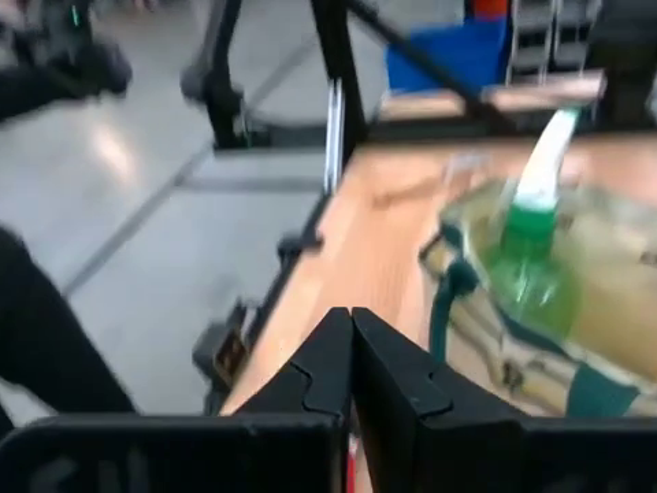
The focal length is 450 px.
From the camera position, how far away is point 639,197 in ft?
1.630

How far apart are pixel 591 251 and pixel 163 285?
6.363 feet

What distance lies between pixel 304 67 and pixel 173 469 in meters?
3.766

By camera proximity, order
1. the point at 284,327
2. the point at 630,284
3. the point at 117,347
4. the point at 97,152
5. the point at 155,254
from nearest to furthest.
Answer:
the point at 630,284, the point at 284,327, the point at 117,347, the point at 155,254, the point at 97,152

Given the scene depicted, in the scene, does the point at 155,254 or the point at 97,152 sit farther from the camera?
the point at 97,152

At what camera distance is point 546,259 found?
31.8cm

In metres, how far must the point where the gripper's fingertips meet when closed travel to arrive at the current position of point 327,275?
0.411

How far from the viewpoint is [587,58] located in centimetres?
56.7

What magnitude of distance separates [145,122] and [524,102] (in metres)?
3.647

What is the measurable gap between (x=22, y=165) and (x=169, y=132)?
1.301m

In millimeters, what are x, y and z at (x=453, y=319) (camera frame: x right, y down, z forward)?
(80, 47, 289)

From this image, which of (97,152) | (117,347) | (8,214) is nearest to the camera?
(117,347)

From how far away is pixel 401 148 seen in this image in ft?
2.285

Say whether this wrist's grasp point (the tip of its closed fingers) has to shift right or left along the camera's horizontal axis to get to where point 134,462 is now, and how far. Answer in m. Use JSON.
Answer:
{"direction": "left", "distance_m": 0.020}

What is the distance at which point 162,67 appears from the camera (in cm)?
461.5

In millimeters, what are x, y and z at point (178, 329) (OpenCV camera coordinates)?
(-610, 336, 1757)

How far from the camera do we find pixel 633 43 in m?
0.515

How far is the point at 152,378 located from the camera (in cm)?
159.8

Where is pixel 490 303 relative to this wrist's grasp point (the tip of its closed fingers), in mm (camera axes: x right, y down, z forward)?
(91, 14, 158)

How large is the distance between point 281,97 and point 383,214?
277.4 cm

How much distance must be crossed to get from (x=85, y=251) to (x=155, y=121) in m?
1.724

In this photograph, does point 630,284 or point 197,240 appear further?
point 197,240

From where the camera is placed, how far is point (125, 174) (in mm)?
3014

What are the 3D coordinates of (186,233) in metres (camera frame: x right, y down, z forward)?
(-0.749, -0.068, 2.291)

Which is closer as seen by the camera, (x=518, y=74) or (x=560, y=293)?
(x=560, y=293)

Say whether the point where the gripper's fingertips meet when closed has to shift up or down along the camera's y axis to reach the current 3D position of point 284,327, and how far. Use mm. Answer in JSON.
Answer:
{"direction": "down", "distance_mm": 68}

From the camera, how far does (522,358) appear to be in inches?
9.87
